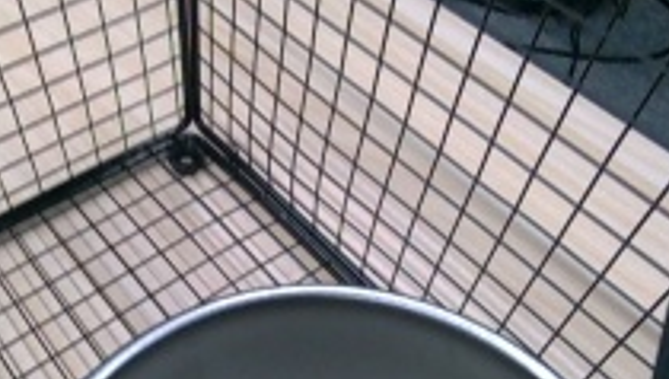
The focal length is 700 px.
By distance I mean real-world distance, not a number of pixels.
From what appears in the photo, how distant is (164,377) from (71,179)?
177mm

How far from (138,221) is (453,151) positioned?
135 millimetres

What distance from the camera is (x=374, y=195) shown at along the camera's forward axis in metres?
0.280

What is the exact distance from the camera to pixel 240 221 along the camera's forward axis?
0.867 ft

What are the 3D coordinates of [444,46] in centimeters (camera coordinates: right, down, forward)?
(5.1, -6.8, 35.5)

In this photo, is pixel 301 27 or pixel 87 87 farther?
pixel 301 27

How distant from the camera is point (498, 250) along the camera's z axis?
10.74 inches

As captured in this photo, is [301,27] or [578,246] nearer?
[578,246]

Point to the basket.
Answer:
(39,74)

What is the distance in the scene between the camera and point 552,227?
0.926ft

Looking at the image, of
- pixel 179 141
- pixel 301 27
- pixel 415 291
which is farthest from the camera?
pixel 301 27

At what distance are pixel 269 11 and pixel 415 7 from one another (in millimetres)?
74

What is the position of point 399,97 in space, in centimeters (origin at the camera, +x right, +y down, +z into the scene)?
(2.8, -4.0, 32.4)

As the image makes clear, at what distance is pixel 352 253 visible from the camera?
258 millimetres

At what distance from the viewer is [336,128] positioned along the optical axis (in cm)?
30.3

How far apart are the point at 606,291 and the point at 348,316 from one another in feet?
0.601

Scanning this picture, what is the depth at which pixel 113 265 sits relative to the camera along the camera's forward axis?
0.243 metres

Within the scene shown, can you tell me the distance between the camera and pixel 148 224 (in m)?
0.255
